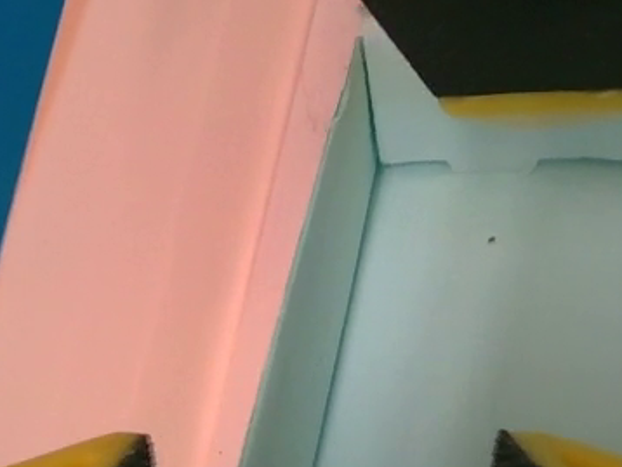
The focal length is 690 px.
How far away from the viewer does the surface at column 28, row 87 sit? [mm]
358
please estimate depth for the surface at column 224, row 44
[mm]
403
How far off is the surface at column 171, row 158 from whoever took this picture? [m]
0.395
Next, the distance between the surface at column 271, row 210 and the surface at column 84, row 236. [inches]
4.1
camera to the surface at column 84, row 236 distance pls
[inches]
14.8
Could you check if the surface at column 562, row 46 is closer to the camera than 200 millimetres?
Yes.
